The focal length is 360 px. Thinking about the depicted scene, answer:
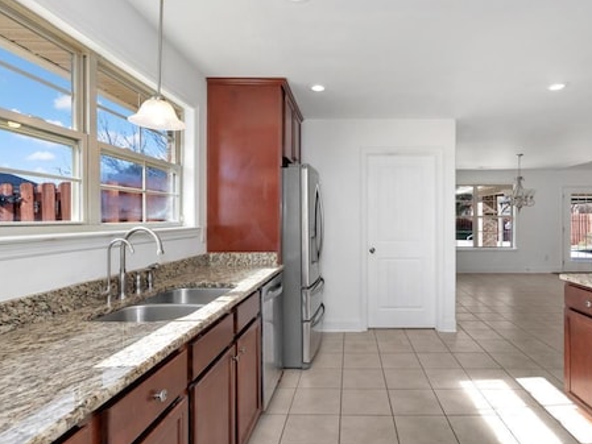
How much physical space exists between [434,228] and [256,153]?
220 cm

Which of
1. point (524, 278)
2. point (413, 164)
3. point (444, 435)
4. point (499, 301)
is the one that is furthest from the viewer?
point (524, 278)

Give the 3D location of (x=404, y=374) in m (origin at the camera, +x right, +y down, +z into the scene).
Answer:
(0.89, 1.25, 2.78)

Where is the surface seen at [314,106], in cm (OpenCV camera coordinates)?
(21, -116, 365)

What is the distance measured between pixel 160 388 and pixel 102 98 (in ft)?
5.73

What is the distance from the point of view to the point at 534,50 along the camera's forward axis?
2.35 meters

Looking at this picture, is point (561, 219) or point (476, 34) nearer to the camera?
point (476, 34)

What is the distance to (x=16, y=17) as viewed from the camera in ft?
5.43

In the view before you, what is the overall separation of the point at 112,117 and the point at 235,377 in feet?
5.37

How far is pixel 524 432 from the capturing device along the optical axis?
1911 mm

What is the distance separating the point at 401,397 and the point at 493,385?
29.7 inches

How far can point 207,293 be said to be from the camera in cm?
213

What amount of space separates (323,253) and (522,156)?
4.65 meters

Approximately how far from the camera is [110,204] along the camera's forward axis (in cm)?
221

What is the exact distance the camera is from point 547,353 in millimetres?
3064

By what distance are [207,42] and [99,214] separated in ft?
4.36

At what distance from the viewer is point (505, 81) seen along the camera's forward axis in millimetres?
2896

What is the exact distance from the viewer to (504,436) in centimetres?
190

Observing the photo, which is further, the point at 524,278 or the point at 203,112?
the point at 524,278

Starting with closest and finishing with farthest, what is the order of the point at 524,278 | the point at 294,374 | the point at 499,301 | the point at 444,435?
1. the point at 444,435
2. the point at 294,374
3. the point at 499,301
4. the point at 524,278

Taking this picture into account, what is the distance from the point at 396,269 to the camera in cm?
402

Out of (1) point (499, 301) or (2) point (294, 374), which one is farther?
(1) point (499, 301)

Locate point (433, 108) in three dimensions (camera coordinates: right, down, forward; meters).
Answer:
(1.43, -1.17, 3.61)
